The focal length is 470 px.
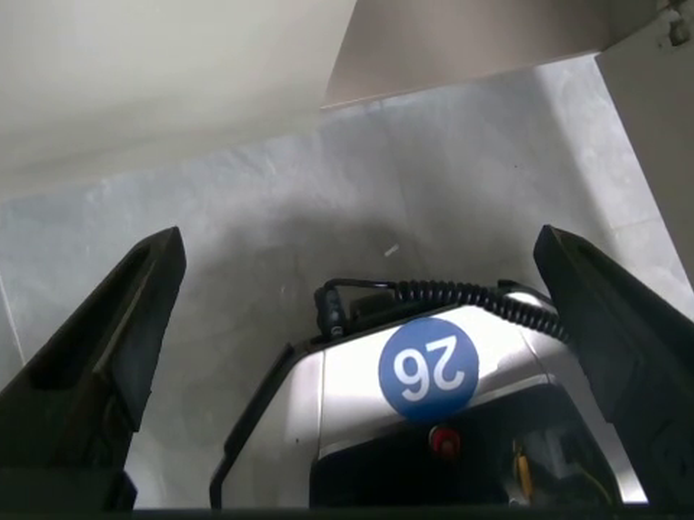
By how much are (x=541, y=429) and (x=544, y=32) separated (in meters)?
0.47

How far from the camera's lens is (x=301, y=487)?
434 mm

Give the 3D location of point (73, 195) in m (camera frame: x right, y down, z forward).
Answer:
(-0.360, -0.085, 0.599)

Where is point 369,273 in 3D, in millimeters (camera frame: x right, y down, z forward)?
(33, 21, 701)

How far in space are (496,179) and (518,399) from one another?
14.91 inches

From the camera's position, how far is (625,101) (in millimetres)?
627

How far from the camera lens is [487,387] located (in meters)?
0.46

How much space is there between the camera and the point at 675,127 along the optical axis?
570 millimetres

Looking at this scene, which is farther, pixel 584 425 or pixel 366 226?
pixel 366 226

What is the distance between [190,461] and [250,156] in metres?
0.45

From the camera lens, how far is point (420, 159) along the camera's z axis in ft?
2.31

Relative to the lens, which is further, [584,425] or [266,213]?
[266,213]

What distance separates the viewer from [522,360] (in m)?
0.47

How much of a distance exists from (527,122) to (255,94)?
0.50 metres

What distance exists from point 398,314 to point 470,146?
0.37 m

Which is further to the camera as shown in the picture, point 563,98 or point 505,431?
point 563,98

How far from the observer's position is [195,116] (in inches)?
15.89

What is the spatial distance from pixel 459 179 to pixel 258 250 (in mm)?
321

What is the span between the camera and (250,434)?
434mm

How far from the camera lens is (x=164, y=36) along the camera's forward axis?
253 millimetres

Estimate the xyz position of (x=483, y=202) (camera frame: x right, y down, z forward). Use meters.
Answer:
(0.211, -0.088, 0.734)
